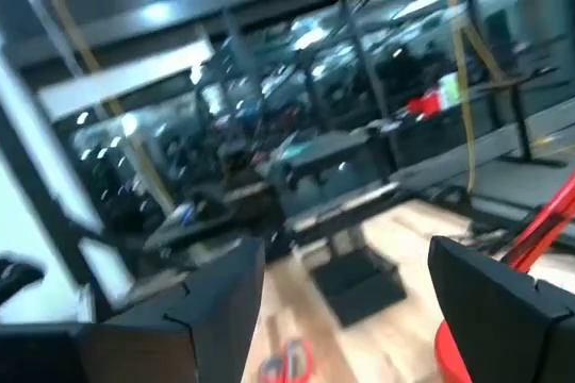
the red-handled scissors axial distance ahead of gripper:
229 millimetres
TCP centering move for the red-handled scissors:
Left 51 millimetres; down 302 millimetres
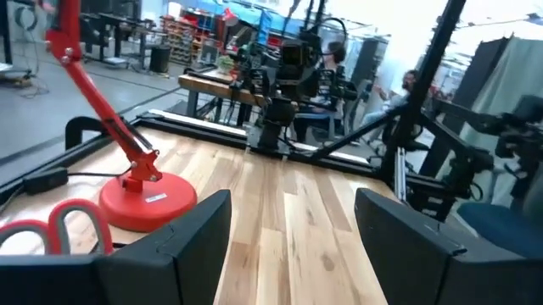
the scissors axial distance ahead of gripper:
67 millimetres
TCP centering move for the scissors:
Left 170 millimetres; down 72 millimetres
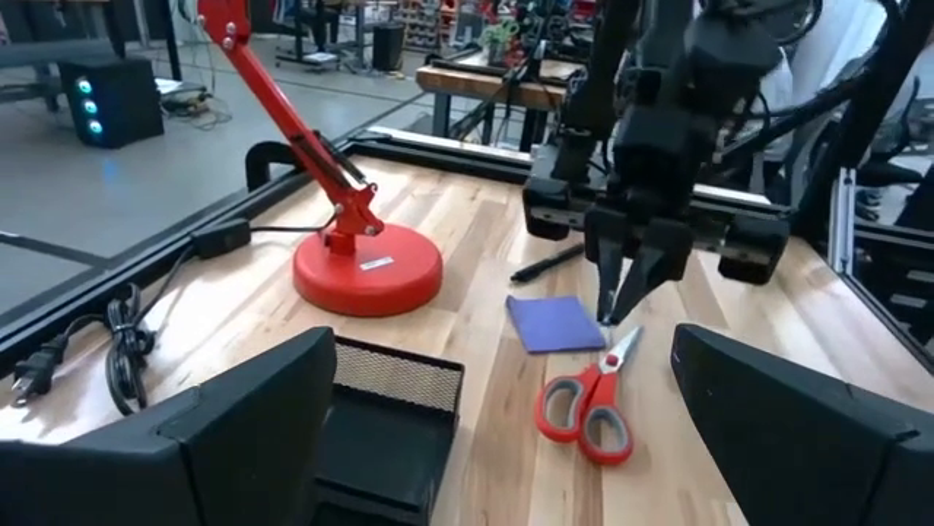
the red-handled scissors axial distance ahead of gripper:
223 millimetres
TCP centering move for the red-handled scissors:
Right 83 millimetres; down 163 millimetres
